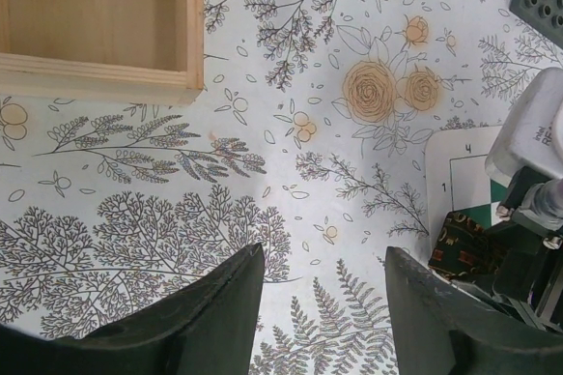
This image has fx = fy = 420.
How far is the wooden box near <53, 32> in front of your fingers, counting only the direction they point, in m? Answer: 0.102 m.
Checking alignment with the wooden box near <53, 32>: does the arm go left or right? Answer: Left.
